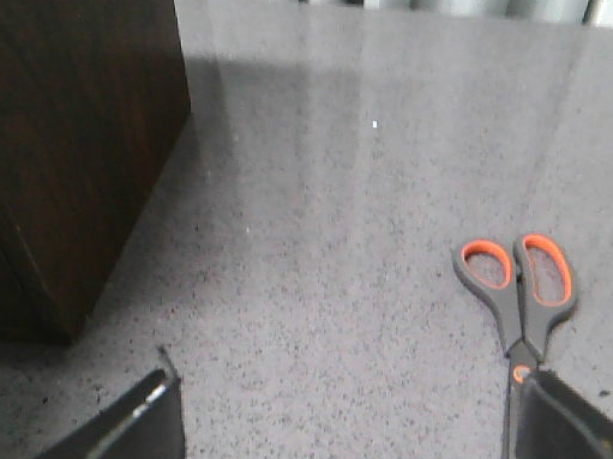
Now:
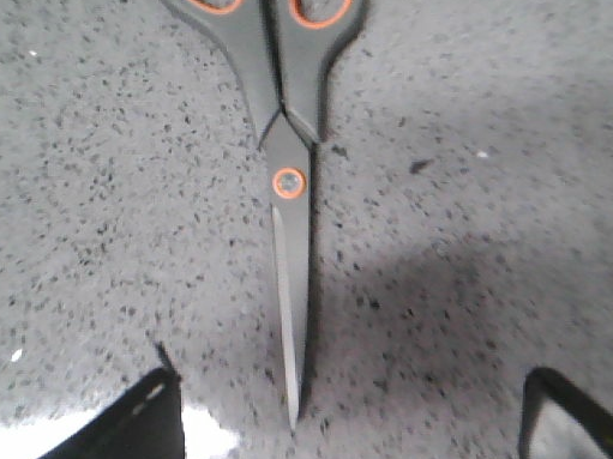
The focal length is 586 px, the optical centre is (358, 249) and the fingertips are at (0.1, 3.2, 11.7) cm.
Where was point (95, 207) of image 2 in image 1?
[402, 362]
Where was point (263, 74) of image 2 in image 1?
[514, 318]
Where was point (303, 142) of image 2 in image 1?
[533, 356]
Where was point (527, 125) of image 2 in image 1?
out of view
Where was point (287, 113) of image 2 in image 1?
[525, 341]
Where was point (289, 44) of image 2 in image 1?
[531, 309]
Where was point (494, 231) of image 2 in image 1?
out of view
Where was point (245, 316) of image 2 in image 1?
[482, 447]
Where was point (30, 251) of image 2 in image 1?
[362, 374]
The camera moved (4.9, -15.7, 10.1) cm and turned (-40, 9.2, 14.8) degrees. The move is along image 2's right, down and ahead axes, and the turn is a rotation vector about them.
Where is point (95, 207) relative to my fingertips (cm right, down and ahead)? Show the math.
In image 1: (402, 362)
Lens distortion: small
Corrected for the turn = (402, 362) rotated by (40, -9.2, -14.8) degrees = (275, -77)
Parallax in y = -77 - 207 = -284 px
Pixels from centre = -77 - 249 = -326 px
Depth = (focal length · move down - pixels from centre · move ahead) / parallax = (586 · (-15.7) - (-326) · 10.1) / (-284) = (-9200.2 - (-3292.6)) / (-284) = -5907.6 / (-284) = 20.8 cm
Right of the camera = (x - centre x) · depth / focal length = (95 - 358) · 20.8 / 586 = -9.3 cm
Down from the camera = (y - centre y) · depth / focal length = (207 - 249) · 20.8 / 586 = -1.5 cm
From the fingertips = (right, down, depth) - fingertips = (-9.3, -1.5, 20.8) - (0.1, 3.2, 11.7) = (-9.4, -4.7, 9.1) cm
Between the fingers? no
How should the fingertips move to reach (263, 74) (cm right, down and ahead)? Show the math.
In image 1: (514, 318)
Lens distortion: small
Corrected for the turn = (514, 318) rotated by (40, -9.2, -14.8) degrees = (389, -167)
Parallax in y = -167 - 74 = -241 px
Pixels from centre = -167 - 249 = -416 px
Depth = (focal length · move down - pixels from centre · move ahead) / parallax = (586 · (-15.7) - (-416) · 10.1) / (-241) = (-9200.2 - (-4201.6)) / (-241) = -4998.6 / (-241) = 20.7 cm
Right of the camera = (x - centre x) · depth / focal length = (263 - 358) · 20.7 / 586 = -3.4 cm
Down from the camera = (y - centre y) · depth / focal length = (74 - 249) · 20.7 / 586 = -6.2 cm
From the fingertips = (right, down, depth) - fingertips = (-3.4, -6.2, 20.7) - (0.1, 3.2, 11.7) = (-3.5, -9.4, 9.0) cm
Between the fingers? no
